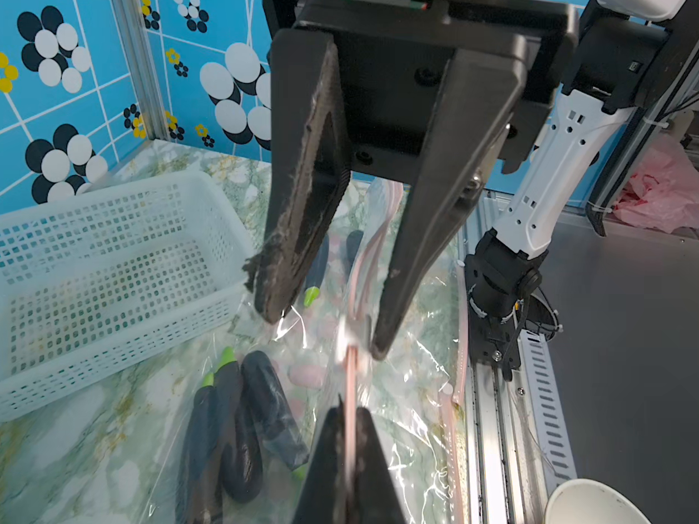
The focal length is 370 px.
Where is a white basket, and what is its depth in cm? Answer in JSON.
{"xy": [66, 273], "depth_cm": 57.3}
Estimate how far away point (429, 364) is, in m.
0.529
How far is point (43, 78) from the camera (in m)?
0.631
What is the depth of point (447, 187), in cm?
10.0
